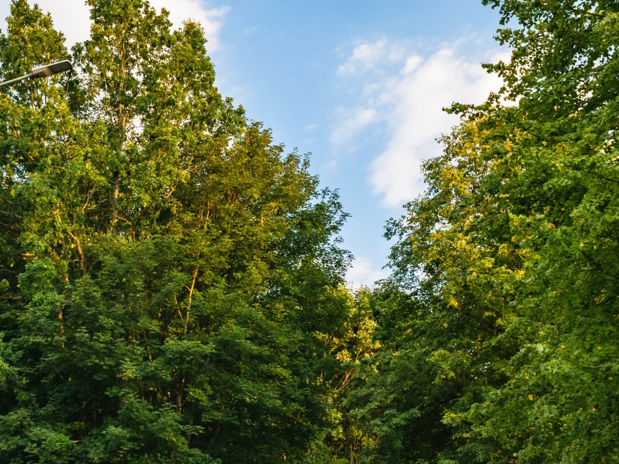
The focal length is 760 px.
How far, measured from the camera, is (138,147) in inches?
838

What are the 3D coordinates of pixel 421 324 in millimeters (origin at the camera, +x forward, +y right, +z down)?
(20859, 2976, 2513)

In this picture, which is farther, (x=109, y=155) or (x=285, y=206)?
(x=285, y=206)

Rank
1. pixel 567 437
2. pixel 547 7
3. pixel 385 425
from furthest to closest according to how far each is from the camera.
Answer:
1. pixel 385 425
2. pixel 547 7
3. pixel 567 437

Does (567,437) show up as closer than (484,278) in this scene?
Yes

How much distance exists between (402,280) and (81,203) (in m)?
9.37

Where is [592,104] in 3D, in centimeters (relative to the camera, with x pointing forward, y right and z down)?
(1223, 428, -192)

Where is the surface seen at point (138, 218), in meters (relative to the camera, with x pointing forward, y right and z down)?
(21.58, -4.95, -0.39)

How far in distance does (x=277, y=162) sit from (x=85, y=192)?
651cm

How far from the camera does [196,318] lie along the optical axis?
19993 mm

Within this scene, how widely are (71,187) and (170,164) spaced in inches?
111

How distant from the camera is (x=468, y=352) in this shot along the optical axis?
1990 centimetres

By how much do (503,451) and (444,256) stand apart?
525 centimetres

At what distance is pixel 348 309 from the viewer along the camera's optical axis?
24.3 meters

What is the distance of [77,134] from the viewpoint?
2004cm

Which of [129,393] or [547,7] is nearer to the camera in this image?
[547,7]

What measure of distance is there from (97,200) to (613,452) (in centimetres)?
1572

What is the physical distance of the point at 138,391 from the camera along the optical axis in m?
17.8

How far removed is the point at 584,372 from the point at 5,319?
15642 mm

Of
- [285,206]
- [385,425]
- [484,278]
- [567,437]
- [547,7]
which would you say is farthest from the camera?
[285,206]

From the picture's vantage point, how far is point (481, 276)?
1603 cm

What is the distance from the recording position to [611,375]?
929 centimetres

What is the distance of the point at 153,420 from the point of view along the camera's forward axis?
1686 centimetres
